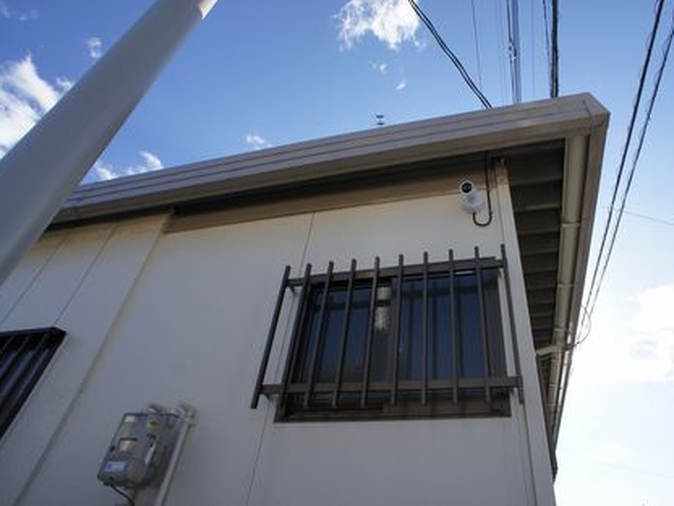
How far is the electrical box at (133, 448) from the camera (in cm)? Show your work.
Edge pixels: (156, 409), (123, 488)
Real size: about 37.2 cm
Size in pixels = sqrt((156 - 123)^2 + (488 - 409)^2) = 86 px
Focal length: about 540 px
Distance = focal length * real size / size in pixels = 540 * 37.2 / 86 = 233.6 cm
